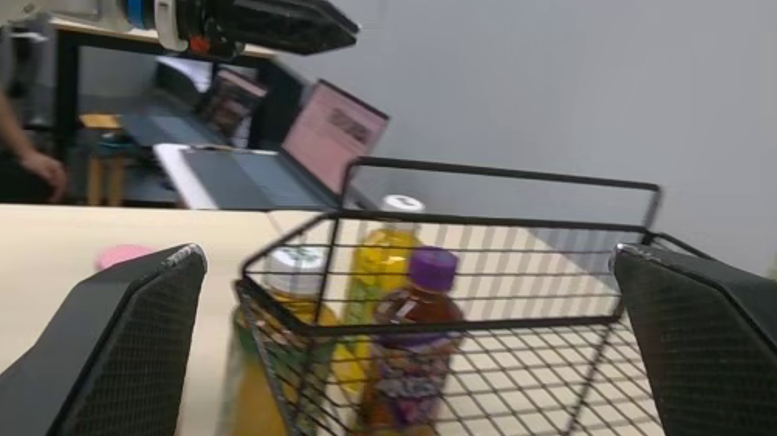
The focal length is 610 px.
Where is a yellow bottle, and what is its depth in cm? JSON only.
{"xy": [379, 272], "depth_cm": 39.9}
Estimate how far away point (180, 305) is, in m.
0.089
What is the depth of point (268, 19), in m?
0.339
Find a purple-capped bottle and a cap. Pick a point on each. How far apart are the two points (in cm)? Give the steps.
Purple-capped bottle: at (392, 432), depth ≈ 36.1 cm
Cap: at (434, 265), depth ≈ 34.4 cm
Offset across the image ≈ 10.4 cm
Depth offset = 36.1 - 34.4 = 1.7 cm
Straight-line distance = √(offset across the image² + depth offset²) = √(10.4² + 1.7²) = 10.5 cm
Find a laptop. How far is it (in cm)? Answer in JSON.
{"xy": [338, 130], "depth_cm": 123.4}
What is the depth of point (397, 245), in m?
0.426
